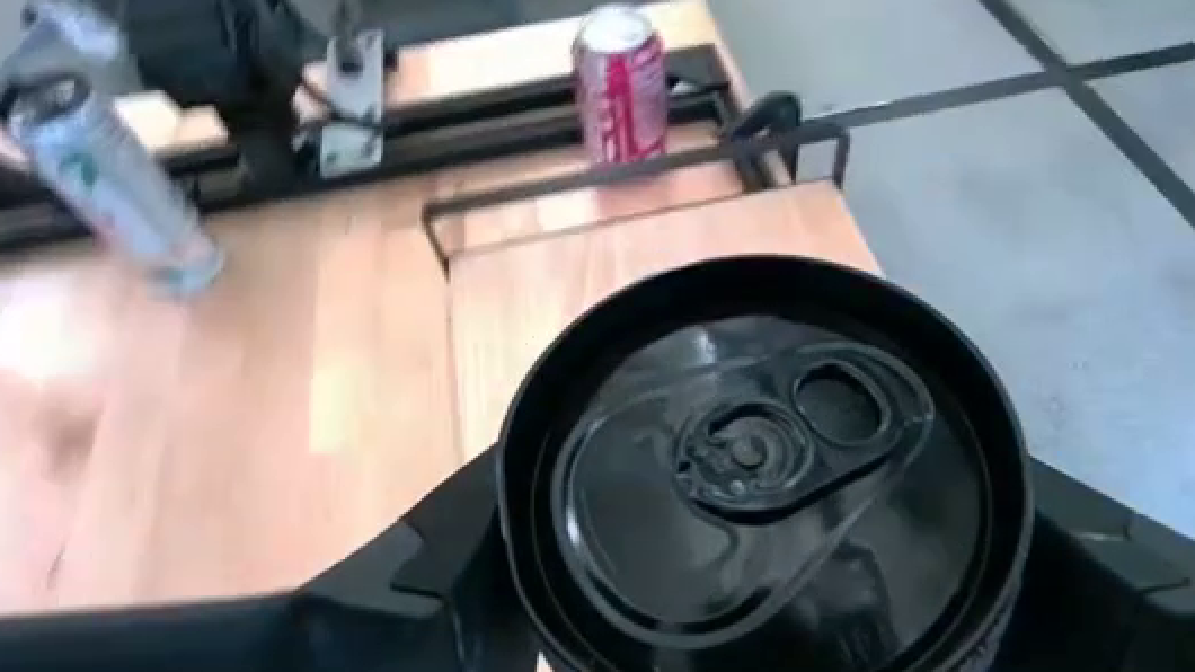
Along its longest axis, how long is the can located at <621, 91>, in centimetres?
Approximately 10.5 centimetres.
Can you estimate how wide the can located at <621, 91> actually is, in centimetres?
Approximately 6.0 centimetres.
